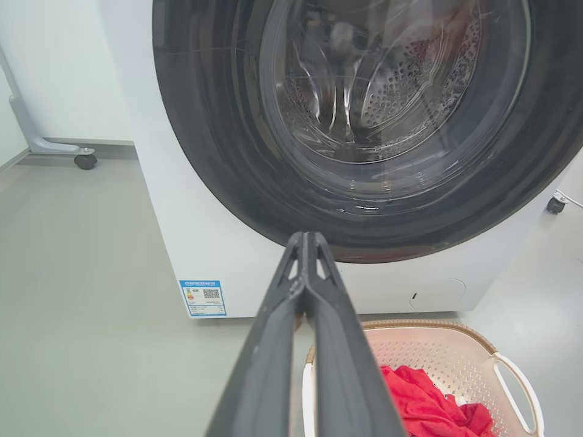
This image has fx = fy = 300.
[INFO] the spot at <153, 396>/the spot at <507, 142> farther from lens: the spot at <153, 396>
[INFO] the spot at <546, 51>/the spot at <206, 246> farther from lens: the spot at <206, 246>
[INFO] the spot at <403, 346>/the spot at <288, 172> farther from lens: the spot at <403, 346>
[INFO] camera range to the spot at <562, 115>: 331 mm
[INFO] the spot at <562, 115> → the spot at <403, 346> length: 395 mm
